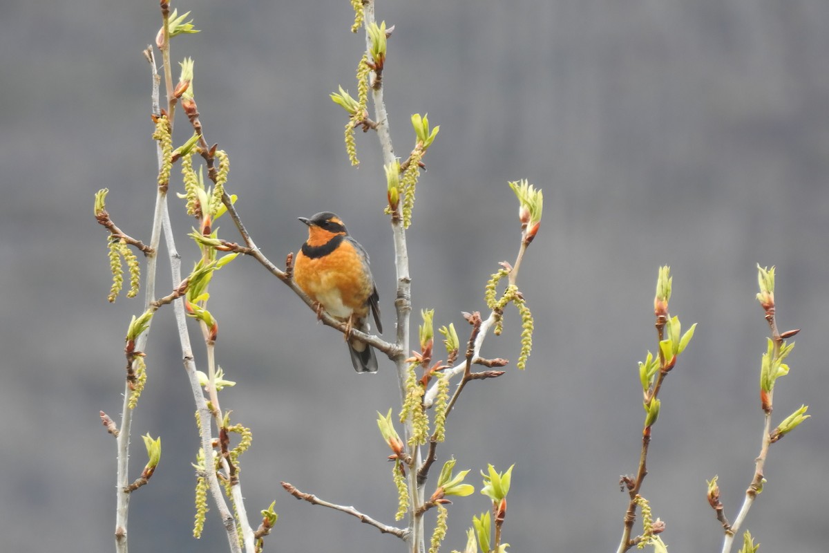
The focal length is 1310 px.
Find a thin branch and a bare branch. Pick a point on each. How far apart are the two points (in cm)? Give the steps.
Thin branch: at (455, 396), depth ≈ 149.8 cm
Bare branch: at (347, 510), depth ≈ 160.8 cm
Difference in the image plane ≈ 19.8 cm
Depth difference = 160.8 − 149.8 = 11.0 cm
Distance = √(difference in the image plane² + depth difference²) = √(19.8² + 11.0²) = 22.7 cm
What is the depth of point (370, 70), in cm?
162.6
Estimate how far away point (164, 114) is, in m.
1.513
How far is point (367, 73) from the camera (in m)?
1.623
